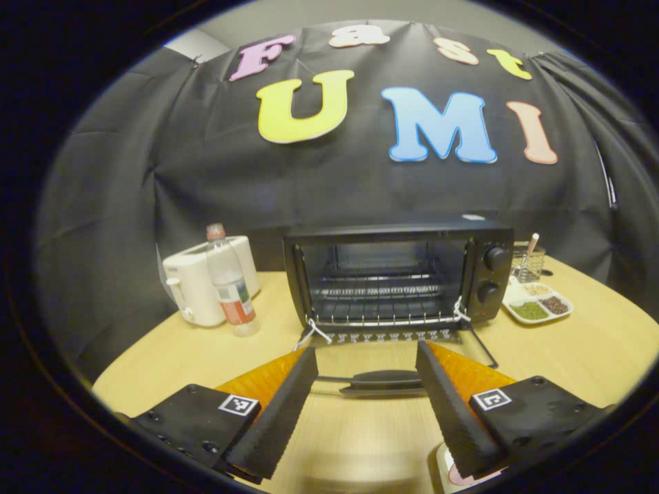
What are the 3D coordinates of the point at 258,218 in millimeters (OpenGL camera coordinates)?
(-237, 106, -697)

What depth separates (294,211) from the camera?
67.4 centimetres

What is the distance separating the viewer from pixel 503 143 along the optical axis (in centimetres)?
47.9

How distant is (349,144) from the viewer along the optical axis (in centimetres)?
59.3

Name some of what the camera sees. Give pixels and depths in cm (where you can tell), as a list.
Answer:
- black electric oven (399, 274)
- dark door handle (380, 381): 22.7 cm
- red label (239, 312): 37.7 cm
- white boxy appliance (193, 288): 38.0 cm
- wire-mesh holder (528, 264)
- wire rack (380, 295)

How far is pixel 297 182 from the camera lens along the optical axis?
2.123ft

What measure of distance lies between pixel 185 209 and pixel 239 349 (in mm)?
658

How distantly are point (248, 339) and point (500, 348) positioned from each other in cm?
46.0

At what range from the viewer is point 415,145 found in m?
0.555

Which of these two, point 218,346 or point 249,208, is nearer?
point 218,346

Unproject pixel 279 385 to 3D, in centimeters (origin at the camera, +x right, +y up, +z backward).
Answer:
(-2.9, -8.1, -9.1)

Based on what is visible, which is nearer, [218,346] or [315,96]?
[218,346]

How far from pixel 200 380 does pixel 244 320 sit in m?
0.169

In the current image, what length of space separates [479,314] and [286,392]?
361 mm

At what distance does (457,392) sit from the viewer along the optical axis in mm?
66

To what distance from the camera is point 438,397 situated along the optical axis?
73mm

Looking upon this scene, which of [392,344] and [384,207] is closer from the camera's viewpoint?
[392,344]

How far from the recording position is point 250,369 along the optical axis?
0.294 m
